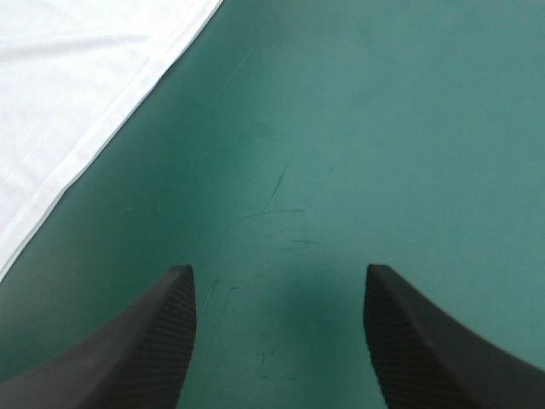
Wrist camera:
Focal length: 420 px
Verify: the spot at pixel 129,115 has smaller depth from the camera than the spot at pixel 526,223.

Nope.

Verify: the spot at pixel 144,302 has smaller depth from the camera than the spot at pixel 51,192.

Yep.

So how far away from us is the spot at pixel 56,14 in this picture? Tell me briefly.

352 millimeters or so.

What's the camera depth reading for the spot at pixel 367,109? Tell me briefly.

Around 308 millimeters.

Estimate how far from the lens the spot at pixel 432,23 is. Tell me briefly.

Its depth is about 318 millimeters.

